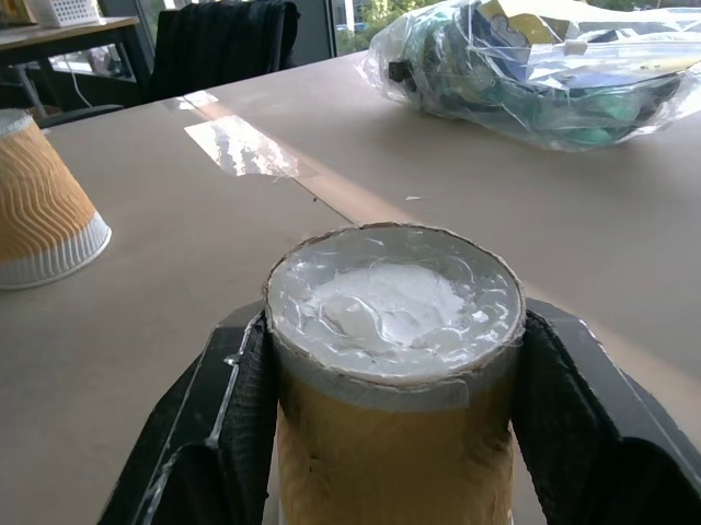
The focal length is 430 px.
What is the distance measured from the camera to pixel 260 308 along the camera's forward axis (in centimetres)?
9.0

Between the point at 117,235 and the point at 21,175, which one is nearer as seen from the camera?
the point at 21,175

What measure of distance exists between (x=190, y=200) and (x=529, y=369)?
0.939ft

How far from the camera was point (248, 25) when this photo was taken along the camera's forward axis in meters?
0.867

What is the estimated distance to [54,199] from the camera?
238 millimetres

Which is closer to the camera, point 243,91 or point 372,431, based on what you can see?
point 372,431

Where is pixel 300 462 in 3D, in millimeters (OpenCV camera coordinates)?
(-9, 40, 85)

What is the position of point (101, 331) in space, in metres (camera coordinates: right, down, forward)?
(-0.121, 0.034, 0.213)

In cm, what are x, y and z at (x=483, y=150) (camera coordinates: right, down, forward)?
(11.0, -8.9, 34.3)

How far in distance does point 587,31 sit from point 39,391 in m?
0.429

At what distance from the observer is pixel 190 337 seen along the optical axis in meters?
0.203

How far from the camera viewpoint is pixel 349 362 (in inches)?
2.89

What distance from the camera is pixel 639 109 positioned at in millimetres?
297

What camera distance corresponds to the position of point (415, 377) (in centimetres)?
7.0

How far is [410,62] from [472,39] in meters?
0.058

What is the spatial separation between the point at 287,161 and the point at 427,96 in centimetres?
14.6

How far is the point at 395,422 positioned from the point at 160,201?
0.295 meters

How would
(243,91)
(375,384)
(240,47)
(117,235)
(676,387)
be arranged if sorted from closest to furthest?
(375,384)
(676,387)
(117,235)
(243,91)
(240,47)

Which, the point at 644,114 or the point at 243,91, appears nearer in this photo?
the point at 644,114

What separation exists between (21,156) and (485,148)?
309 millimetres

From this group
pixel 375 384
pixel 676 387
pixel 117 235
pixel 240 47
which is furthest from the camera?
pixel 240 47

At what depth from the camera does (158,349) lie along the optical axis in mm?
199

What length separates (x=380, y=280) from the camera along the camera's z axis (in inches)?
3.72
